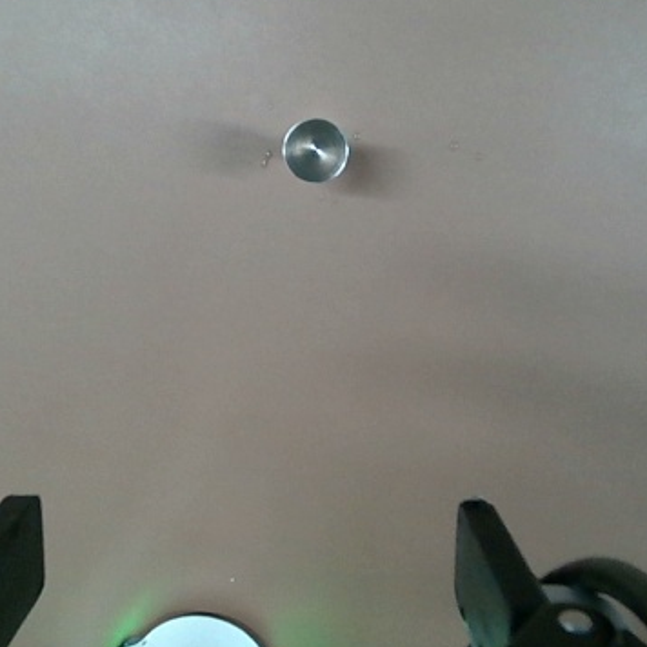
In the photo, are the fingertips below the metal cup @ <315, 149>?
Yes.
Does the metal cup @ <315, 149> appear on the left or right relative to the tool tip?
It's right for the metal cup @ <315, 149>.
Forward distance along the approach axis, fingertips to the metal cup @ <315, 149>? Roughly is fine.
That'd be 38 centimetres.
